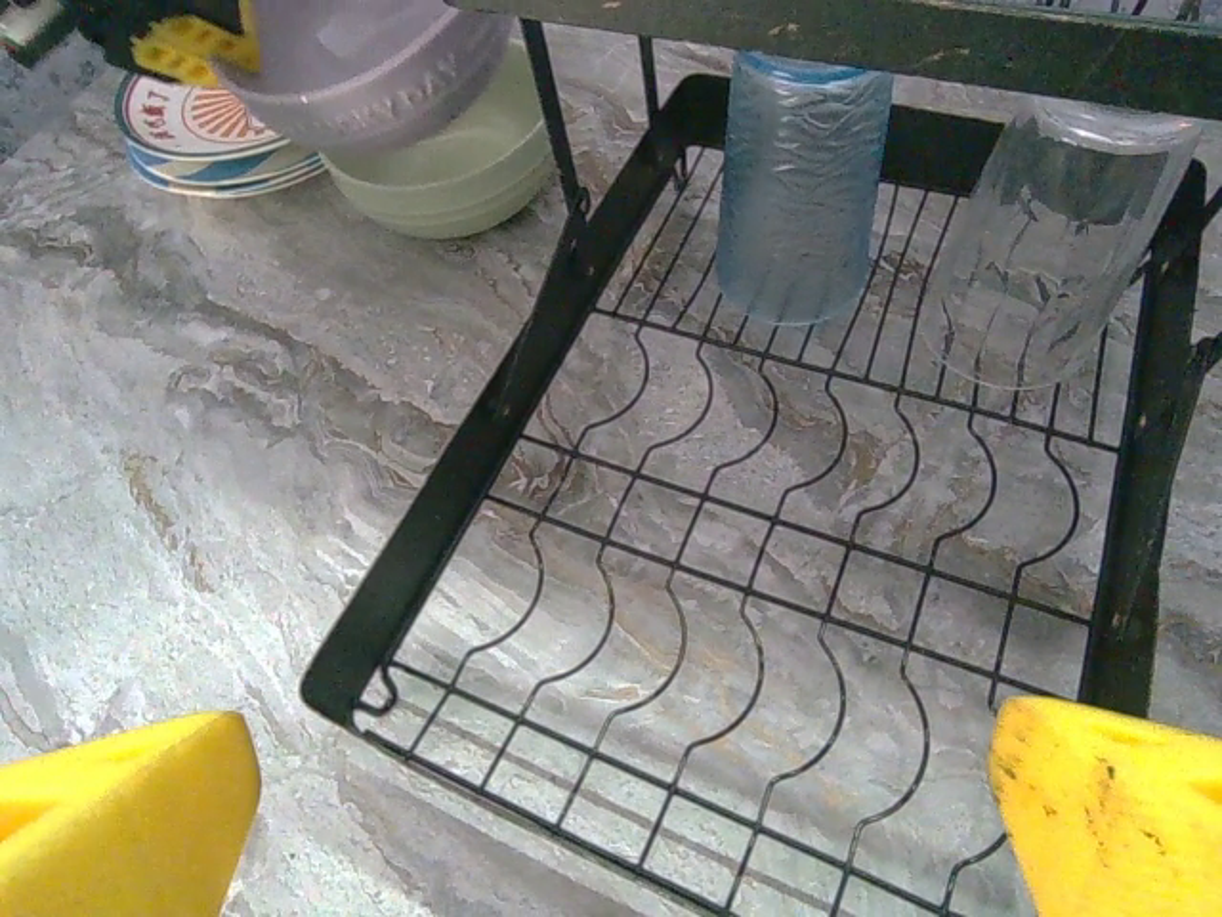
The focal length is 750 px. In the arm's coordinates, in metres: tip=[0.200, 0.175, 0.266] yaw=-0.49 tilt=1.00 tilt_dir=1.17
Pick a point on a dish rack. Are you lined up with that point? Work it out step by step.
Dish rack: pixel (707, 606)
Going straight down, the gripper lands at: (704, 864)
Gap right in the picture ≈ 0.010 m
Gap up in the picture ≈ 0.109 m
Picture right, in the arm's axes = (cos(yaw), sin(yaw)) = (cos(-0.49), sin(-0.49)) = (0.882, -0.471)
Picture up, in the arm's axes = (-sin(yaw), cos(yaw)) = (0.471, 0.882)
Move = gap right × picture right + gap up × picture up = 0.010 × (0.882, -0.471) + 0.109 × (0.471, 0.882) = (0.060, 0.091) m
Goal = tip + move = (0.200, 0.175) + (0.060, 0.091) = (0.260, 0.266) m
Length of the move = √(0.060² + 0.091²) = 0.109 m
Lined up (within 0.02 m)? 0.109 ≥ 0.02, so no
